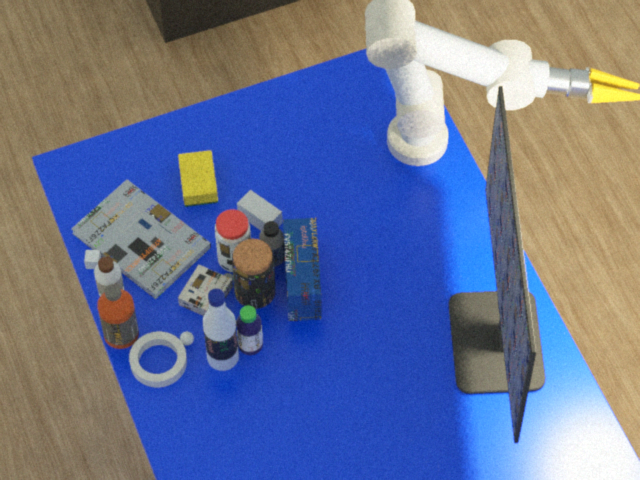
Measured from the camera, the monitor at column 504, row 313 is 326 cm away.
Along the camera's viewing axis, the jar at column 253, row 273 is 338 cm out.
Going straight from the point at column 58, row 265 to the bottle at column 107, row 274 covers 103 cm.
